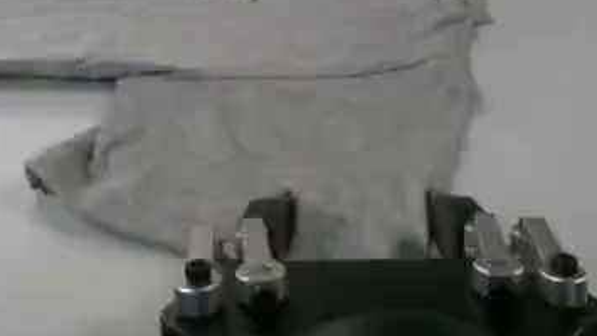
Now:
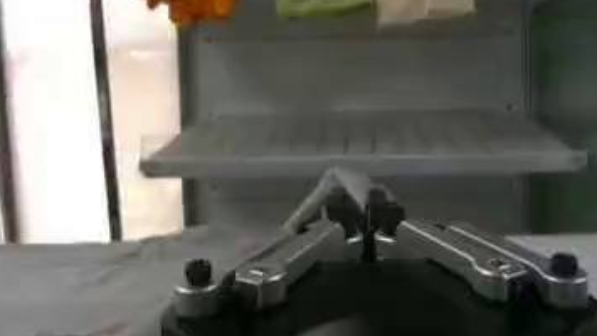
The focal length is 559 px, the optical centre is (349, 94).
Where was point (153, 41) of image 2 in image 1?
out of view
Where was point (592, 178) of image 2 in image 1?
out of view
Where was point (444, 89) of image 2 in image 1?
out of view
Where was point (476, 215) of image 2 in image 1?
out of view
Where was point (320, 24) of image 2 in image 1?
out of view
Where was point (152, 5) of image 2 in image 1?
out of view
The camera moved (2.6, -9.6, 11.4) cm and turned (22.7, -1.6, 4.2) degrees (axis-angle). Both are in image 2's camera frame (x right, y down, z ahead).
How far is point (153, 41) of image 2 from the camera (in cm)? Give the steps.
Same point in image 1: out of view, so can't triangulate
Depth: about 169.0 cm
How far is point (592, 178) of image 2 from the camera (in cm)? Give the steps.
Same point in image 1: out of view, so can't triangulate
Depth: about 111.6 cm
